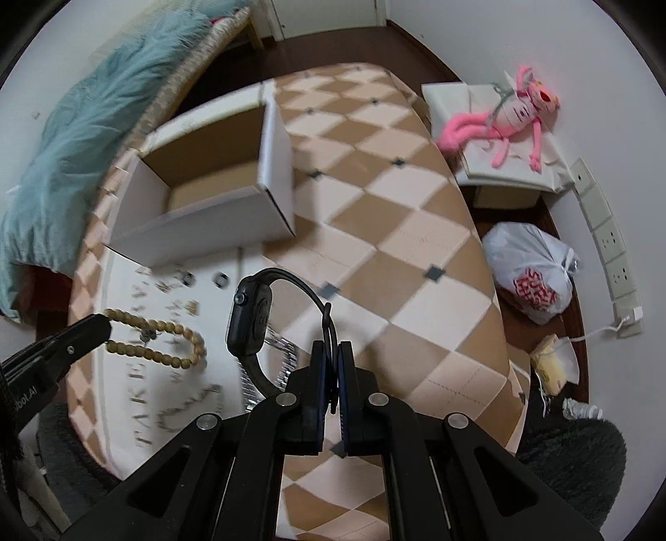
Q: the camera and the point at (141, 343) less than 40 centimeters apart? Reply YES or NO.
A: YES
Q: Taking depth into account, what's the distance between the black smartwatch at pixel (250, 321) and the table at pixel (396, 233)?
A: 14.3 centimeters
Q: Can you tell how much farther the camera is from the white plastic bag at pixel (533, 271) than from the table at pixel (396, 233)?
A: 22.9 centimeters
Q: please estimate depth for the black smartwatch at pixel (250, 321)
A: 10.9 centimeters
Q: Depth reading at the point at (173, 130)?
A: 33.1 centimeters
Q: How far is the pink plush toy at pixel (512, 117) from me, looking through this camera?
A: 44.8 centimeters
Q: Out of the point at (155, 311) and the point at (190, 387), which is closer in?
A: the point at (190, 387)
